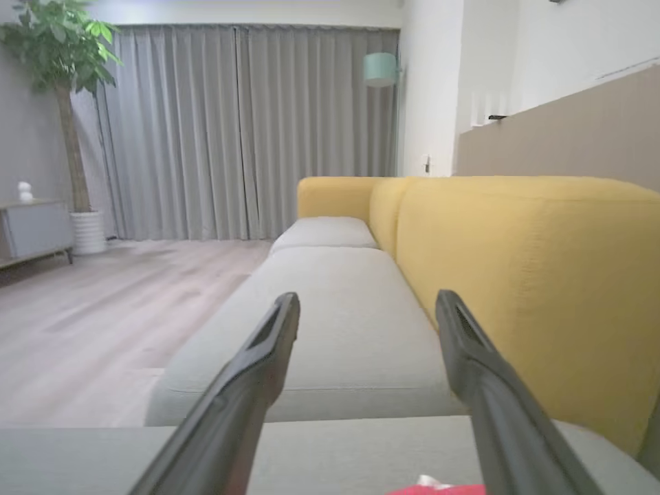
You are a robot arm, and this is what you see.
From the look of it, the surface at (x=214, y=415) is 6.8 centimetres from the camera.
From the look of it, the surface at (x=392, y=446) is 37.0 centimetres from the camera.
From the look of it, the surface at (x=188, y=257) is 292.5 centimetres from the camera.
From the look of it, the surface at (x=277, y=259) is 134.5 centimetres from the camera.
